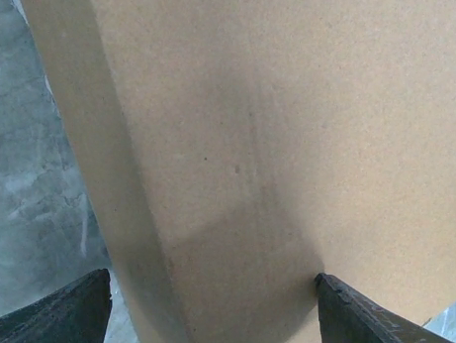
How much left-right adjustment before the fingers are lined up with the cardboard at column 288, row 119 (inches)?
For the cardboard at column 288, row 119: 0.9 in to the right.
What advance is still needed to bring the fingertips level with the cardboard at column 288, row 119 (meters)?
Estimated 0.022 m.
